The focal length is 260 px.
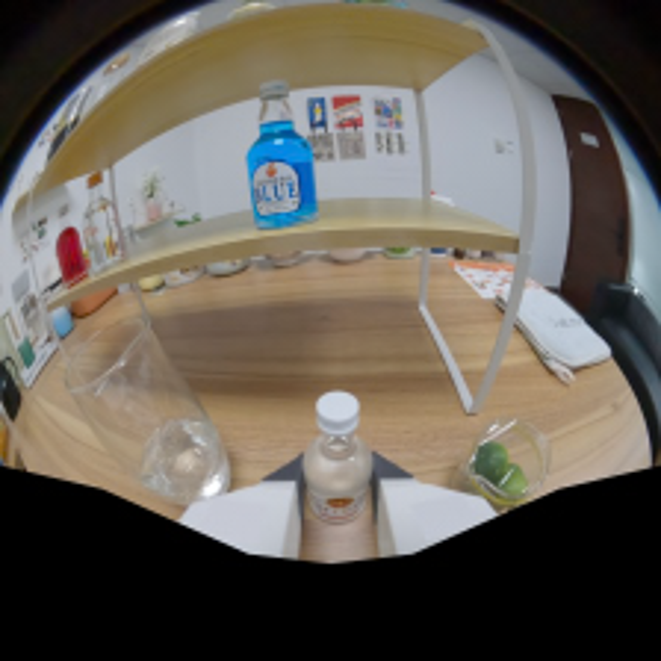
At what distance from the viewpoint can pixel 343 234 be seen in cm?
12.2

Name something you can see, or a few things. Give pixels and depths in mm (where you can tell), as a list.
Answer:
- blue bottle (278, 178): 118 mm
- shelf (370, 225): 123 mm
- empty tall glass (149, 411)
- small glass bowl (506, 464)
- small clear bottle (337, 494)
- wooden table (296, 346): 309 mm

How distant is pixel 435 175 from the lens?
61.54 inches

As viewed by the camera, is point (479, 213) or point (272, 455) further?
point (479, 213)

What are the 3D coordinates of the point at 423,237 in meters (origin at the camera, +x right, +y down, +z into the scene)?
(0.048, -0.049, 0.120)

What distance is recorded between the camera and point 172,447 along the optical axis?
102mm

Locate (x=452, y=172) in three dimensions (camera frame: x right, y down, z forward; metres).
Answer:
(0.940, -1.230, 1.531)

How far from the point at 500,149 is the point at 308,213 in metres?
2.351

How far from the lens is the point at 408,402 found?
0.223 m

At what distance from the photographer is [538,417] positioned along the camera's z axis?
0.582 ft

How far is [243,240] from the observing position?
124mm

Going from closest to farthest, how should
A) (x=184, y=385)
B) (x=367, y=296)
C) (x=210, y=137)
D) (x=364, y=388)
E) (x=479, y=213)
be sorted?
(x=184, y=385) → (x=364, y=388) → (x=367, y=296) → (x=210, y=137) → (x=479, y=213)

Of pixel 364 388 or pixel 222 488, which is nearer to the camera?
pixel 222 488

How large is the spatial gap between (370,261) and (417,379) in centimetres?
37.1

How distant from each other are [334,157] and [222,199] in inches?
36.31

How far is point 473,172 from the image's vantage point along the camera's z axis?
4.918 ft

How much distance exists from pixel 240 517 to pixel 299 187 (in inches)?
5.98

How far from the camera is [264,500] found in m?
0.077
